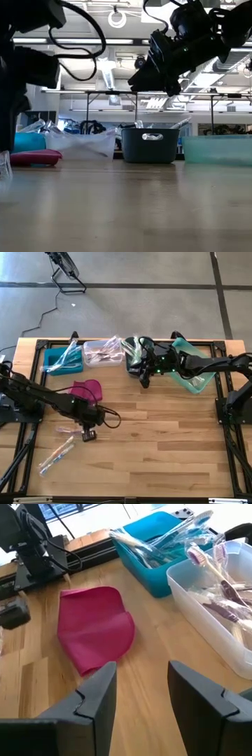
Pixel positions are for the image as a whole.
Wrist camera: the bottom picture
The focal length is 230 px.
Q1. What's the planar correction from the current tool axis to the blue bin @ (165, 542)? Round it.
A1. Just 6 cm to the right and 6 cm up.

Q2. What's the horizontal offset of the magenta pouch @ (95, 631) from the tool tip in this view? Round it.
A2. About 5 cm to the left.

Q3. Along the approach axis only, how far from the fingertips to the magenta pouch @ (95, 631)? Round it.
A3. About 23 cm along the axis.

